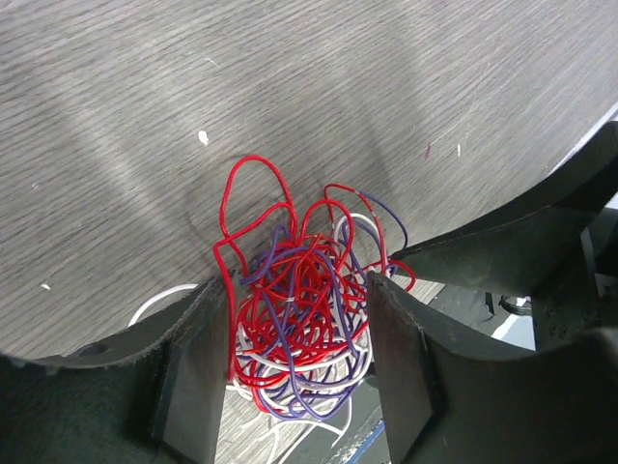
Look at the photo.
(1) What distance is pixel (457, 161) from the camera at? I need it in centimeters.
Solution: About 26.8 centimeters from the camera.
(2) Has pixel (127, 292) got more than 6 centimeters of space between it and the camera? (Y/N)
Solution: Y
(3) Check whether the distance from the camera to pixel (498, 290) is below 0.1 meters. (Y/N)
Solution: N
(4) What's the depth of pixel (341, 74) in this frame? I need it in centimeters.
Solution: Approximately 18.9 centimeters.
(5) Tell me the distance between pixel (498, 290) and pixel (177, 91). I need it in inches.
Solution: roughly 7.4 inches
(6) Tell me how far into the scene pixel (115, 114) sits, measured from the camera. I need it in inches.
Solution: About 5.3 inches.
